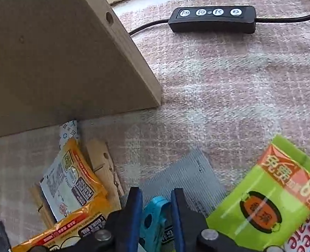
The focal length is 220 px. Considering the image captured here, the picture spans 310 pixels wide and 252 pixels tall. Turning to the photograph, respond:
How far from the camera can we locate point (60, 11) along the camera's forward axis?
0.084 meters

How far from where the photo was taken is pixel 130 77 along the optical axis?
12.7cm

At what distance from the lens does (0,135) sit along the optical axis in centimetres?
23.6

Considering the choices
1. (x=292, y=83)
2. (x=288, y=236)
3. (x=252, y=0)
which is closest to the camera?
(x=288, y=236)

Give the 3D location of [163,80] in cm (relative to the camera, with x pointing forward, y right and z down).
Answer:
(16.0, 0.6, -3.4)

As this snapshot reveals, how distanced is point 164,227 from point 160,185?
0.029 metres

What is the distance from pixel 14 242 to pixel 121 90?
219 mm

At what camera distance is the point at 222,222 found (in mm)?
102

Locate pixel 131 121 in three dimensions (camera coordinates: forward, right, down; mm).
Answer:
(161, -17, -3)

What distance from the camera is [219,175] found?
0.413 ft

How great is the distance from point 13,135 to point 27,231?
0.393 feet

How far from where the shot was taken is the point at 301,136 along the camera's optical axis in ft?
0.360

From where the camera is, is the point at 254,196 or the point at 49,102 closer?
the point at 254,196

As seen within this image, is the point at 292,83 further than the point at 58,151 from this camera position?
No

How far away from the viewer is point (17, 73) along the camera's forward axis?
125mm

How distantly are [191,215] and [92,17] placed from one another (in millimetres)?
103

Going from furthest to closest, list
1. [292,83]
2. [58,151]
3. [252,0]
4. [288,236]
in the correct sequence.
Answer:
[58,151] > [252,0] > [292,83] > [288,236]

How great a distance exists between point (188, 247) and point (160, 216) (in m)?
0.043

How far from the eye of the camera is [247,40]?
0.461 feet

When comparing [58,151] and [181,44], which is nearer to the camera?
[181,44]

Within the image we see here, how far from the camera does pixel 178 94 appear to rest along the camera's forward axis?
15.2 centimetres

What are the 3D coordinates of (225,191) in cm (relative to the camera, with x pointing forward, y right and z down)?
(12.1, 4.2, 3.9)
